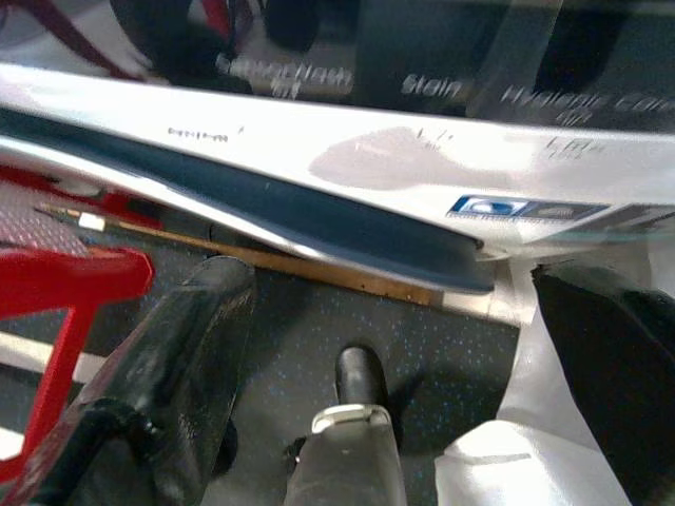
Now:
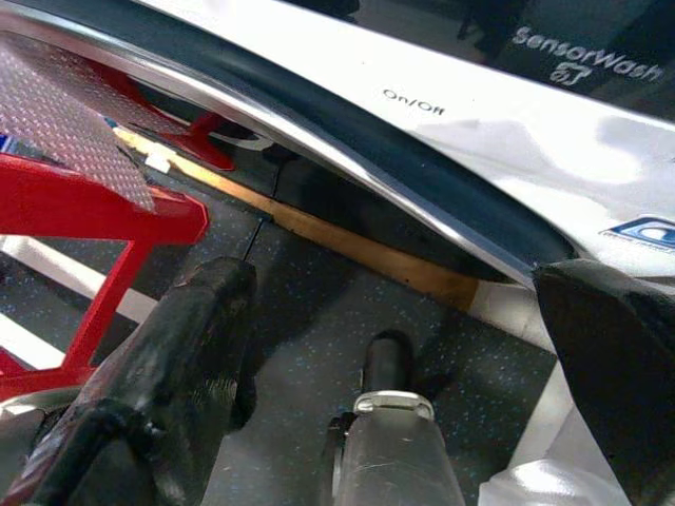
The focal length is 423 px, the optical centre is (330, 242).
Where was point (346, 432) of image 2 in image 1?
[297, 458]
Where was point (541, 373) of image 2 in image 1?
[507, 349]
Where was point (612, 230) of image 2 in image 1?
[453, 210]
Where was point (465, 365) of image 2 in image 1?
[434, 357]
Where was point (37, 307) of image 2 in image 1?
out of view
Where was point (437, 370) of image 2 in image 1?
[408, 368]
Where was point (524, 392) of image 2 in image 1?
[495, 370]
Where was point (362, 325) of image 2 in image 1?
[326, 340]
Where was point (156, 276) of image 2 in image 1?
[110, 335]
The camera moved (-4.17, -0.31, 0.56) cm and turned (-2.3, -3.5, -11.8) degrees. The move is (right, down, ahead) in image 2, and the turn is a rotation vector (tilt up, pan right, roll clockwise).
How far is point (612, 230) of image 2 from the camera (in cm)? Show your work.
Same point in image 1: (453, 210)
Lens distortion: small
With the camera's turn undone = (453, 210) rotated by (2.3, 3.5, 11.8) degrees = (488, 221)
Parallax in x = 488 − 612 = -124 px
Pixels from centre = 488 − 330 = 158 px
Depth = (focal length × move right − pixels from centre × move ahead) ÷ parallax = (423 × (-4.17) − 158 × 0.56) ÷ (-124) = (-1763.91 − 88.48) ÷ (-124) = -1852.39 ÷ (-124) = 14.9 cm
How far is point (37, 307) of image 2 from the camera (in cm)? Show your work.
Same point in image 1: out of view, so can't triangulate
Depth ≈ 70.7 cm
